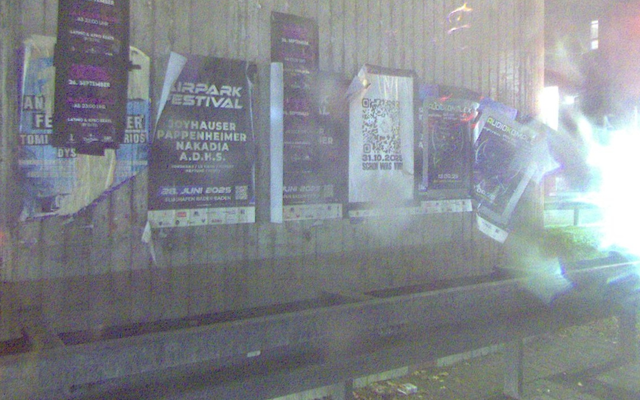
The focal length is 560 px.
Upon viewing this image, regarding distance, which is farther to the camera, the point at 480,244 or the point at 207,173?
the point at 480,244

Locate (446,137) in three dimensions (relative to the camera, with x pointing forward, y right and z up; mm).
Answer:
(3910, 861, 419)

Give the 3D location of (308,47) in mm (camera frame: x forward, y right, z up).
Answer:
(3149, -69, 840)

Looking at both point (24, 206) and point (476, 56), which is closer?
point (24, 206)

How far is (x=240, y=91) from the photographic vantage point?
2.89 meters

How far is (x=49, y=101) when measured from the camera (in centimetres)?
233

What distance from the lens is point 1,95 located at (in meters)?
2.22

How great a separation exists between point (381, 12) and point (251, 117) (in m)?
1.17

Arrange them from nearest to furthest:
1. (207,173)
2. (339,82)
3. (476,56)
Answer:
(207,173) → (339,82) → (476,56)

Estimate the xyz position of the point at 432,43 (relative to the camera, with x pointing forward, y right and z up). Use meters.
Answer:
(3.77, 0.75, 1.01)

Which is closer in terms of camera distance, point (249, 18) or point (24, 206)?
point (24, 206)

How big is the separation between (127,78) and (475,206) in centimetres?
257

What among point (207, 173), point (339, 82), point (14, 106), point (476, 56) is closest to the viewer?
point (14, 106)

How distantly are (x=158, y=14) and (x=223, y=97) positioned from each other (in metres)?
0.52

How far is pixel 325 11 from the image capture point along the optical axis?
3226 millimetres

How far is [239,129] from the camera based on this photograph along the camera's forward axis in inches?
115

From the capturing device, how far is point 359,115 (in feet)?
11.3

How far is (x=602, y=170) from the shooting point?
44885mm

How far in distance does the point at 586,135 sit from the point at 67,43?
159 feet

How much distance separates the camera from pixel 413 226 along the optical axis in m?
3.77

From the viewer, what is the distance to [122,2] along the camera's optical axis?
97.2 inches

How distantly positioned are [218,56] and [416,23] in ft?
5.02

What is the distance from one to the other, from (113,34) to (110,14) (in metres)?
0.09
